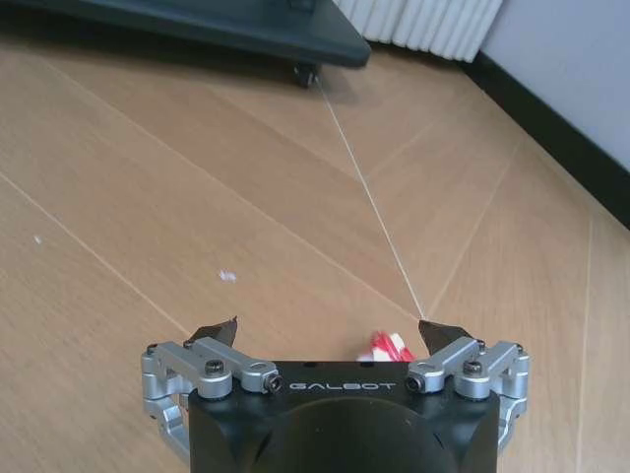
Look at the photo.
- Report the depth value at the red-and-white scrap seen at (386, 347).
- Somewhere near 279 mm.
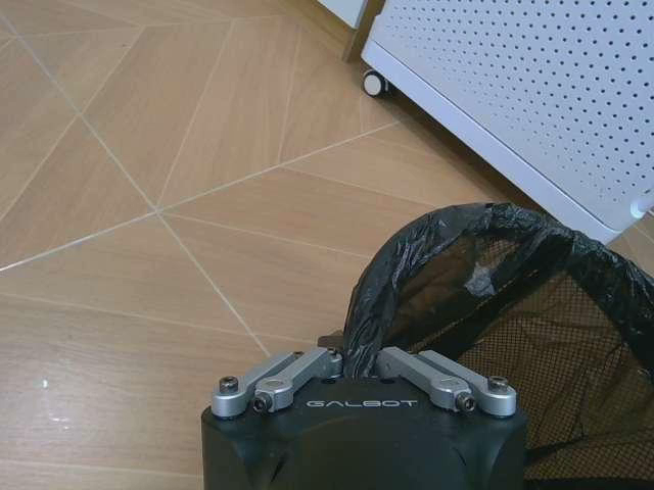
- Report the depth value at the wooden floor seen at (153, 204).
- Somewhere near 512 mm.
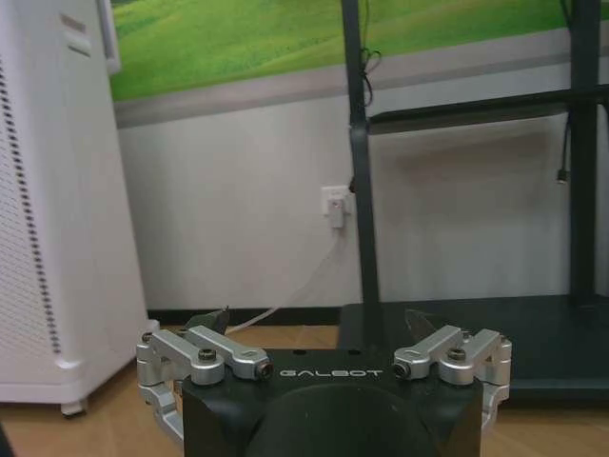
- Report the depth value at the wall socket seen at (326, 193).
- Somewhere near 1119 mm.
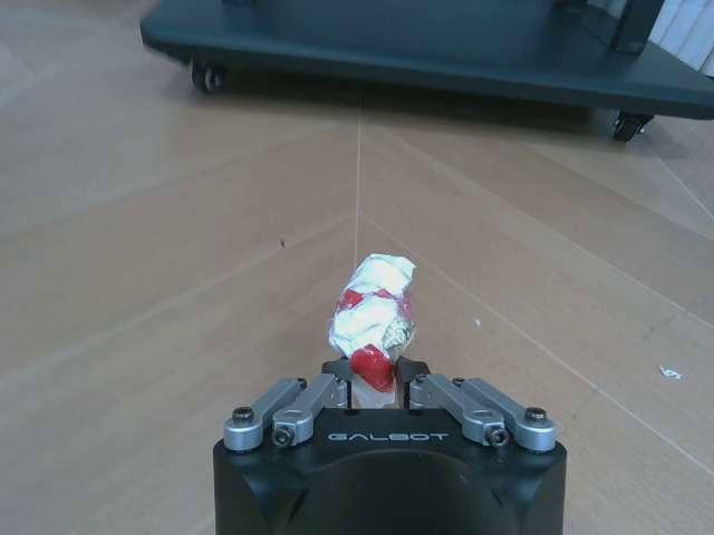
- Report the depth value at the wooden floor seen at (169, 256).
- Somewhere near 349 mm.
